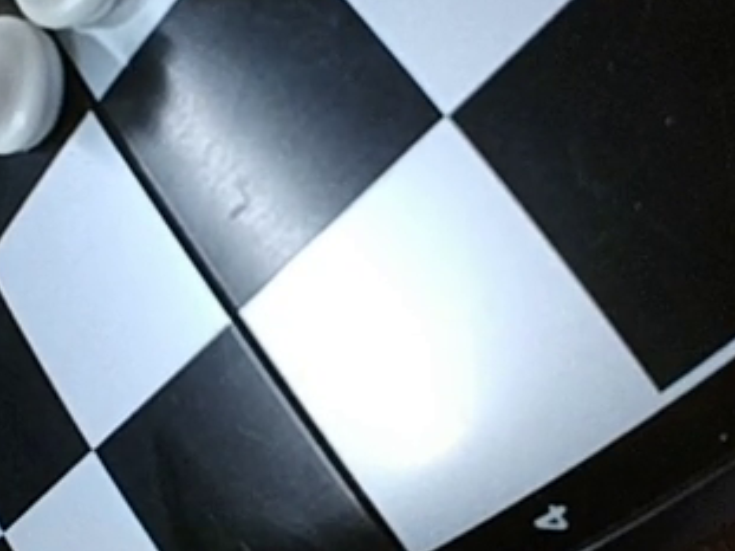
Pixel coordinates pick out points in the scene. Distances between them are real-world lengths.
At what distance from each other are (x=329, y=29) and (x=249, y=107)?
12mm

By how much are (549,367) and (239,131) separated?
0.04 meters

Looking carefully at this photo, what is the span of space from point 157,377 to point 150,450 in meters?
0.01

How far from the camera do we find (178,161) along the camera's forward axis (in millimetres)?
87

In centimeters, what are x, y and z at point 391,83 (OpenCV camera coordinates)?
(0.2, -1.8, 7.5)

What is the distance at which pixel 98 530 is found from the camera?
0.339 ft

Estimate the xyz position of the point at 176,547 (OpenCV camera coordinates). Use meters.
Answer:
(-0.024, 0.035, 0.097)

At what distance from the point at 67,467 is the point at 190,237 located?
0.135 feet

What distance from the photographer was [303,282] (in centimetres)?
8.3

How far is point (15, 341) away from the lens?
0.10m

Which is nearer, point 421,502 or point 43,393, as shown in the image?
point 421,502

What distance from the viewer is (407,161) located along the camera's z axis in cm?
7.5

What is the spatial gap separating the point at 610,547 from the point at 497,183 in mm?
36

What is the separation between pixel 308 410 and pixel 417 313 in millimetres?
17

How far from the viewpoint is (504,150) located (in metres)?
0.07

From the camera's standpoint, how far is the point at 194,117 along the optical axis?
85mm

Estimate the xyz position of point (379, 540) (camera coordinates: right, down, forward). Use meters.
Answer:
(0.002, 0.029, 0.084)

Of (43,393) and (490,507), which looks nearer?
(490,507)

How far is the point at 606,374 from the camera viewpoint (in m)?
0.07

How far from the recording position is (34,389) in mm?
105
